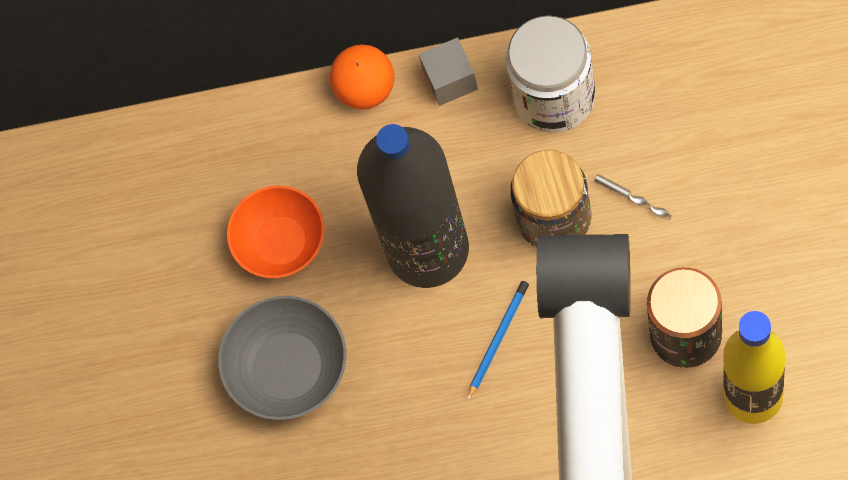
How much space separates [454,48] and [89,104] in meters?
0.82

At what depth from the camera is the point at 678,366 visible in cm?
276.5

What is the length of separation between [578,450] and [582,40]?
2.430ft

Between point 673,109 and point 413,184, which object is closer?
point 413,184

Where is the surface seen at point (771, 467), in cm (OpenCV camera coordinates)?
(35.0, 22.9, 272.6)

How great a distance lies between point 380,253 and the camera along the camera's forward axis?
2.85 metres

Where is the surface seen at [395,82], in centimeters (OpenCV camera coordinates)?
(-3.1, -17.0, 291.3)

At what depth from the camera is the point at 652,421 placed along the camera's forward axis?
9.040 feet

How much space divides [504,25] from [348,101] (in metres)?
0.70

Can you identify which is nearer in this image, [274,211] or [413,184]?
[413,184]

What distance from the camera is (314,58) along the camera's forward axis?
138.84 inches

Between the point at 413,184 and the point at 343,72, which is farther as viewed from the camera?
the point at 343,72

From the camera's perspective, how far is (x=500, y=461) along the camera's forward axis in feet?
9.05

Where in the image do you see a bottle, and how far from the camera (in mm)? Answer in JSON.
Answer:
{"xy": [754, 370], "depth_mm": 2596}

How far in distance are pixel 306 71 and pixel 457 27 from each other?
61.4 centimetres

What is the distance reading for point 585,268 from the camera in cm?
213.2

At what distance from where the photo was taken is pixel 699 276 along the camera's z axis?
8.814 feet

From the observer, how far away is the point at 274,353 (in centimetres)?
282.0
